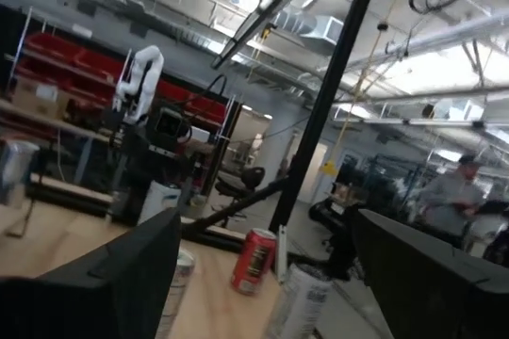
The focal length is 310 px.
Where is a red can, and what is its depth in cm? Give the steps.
Location: (256, 258)
Edge pixels: (242, 293), (266, 230)
Apparent span = sqrt((266 - 242)^2 + (293 - 230)^2) = 67 px
True span ≈ 13.3 cm
Depth = focal length * true span / apparent span = 310 * 13.3 / 67 = 61.5 cm
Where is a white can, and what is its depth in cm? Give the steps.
Location: (306, 286)
Edge pixels: (278, 298), (318, 315)
Apparent span = sqrt((318 - 278)^2 + (315 - 298)^2) = 43 px
True span ≈ 5.3 cm
Depth = focal length * true span / apparent span = 310 * 5.3 / 43 = 38.2 cm
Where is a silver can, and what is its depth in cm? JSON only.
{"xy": [20, 150], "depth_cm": 55.2}
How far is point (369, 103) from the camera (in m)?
4.70
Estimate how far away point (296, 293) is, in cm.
38.0
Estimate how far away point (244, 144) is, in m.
4.73
